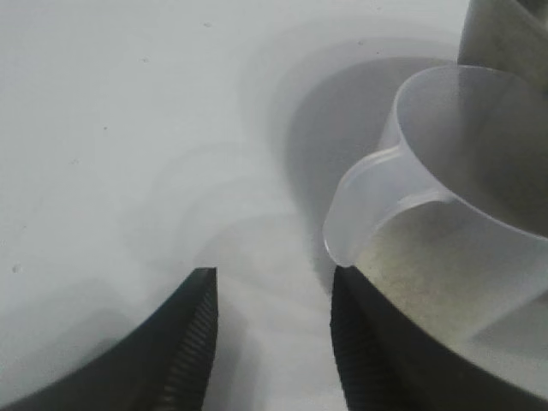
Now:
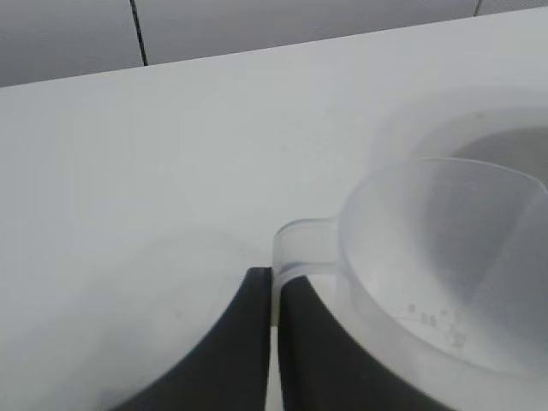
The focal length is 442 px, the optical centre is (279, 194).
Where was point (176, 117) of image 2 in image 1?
[14, 18]
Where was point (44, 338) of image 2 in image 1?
out of view
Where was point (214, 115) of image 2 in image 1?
[63, 18]
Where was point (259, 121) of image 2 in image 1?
[118, 28]
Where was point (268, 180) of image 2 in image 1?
[120, 91]
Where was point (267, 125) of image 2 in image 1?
[127, 33]
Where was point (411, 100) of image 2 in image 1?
[293, 18]
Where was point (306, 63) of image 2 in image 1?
out of view
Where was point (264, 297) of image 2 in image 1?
on the gripper
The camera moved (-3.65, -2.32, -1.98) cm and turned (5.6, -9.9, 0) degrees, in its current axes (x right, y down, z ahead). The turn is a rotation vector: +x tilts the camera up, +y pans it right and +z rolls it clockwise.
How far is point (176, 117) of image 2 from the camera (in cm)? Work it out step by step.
Same point in image 1: (14, 18)
Lens distortion: small
Corrected for the turn = (14, 18) rotated by (-5.6, 9.9, 0) degrees = (115, 78)
Disparity in x = 115 - 176 = -61 px
Pixels from centre = 115 - 279 = -164 px
Depth = (focal length × move right - pixels from centre × move ahead) / disparity = (442 × (-3.65) - (-164) × (-1.98)) / (-61) = (-1613.3 - 324.72) / (-61) = -1938.02 / (-61) = 31.8 cm
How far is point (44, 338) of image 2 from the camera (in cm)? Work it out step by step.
Same point in image 1: out of view, so can't triangulate
Depth by eye ≈ 20.2 cm
